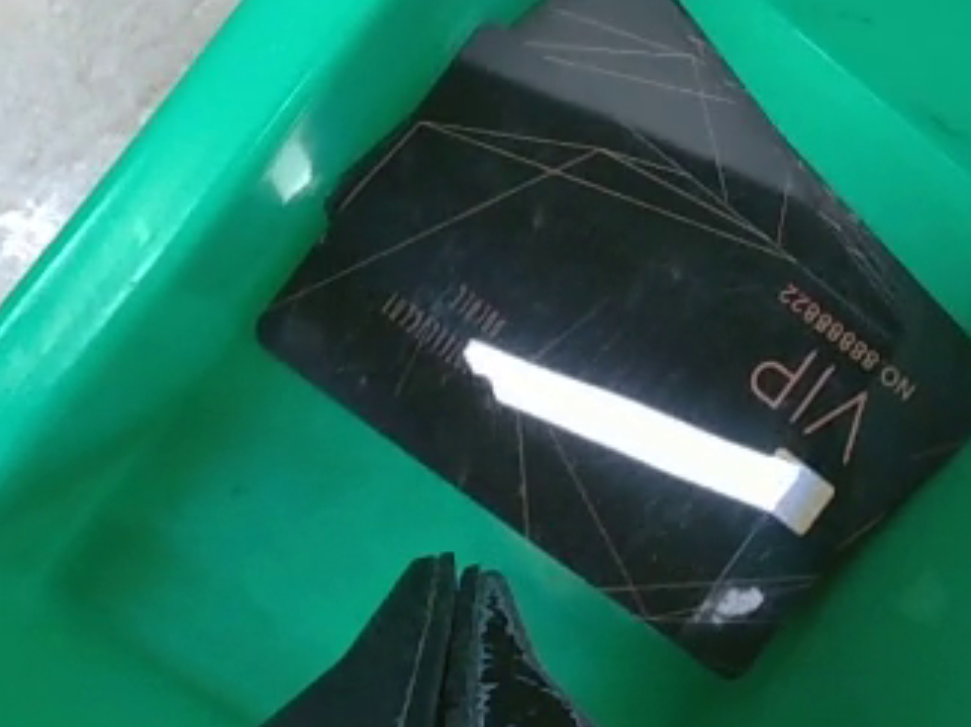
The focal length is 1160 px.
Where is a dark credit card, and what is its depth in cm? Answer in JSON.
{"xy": [583, 283], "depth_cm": 15.9}
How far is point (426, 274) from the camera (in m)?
0.157
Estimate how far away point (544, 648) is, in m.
0.188
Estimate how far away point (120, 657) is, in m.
0.178
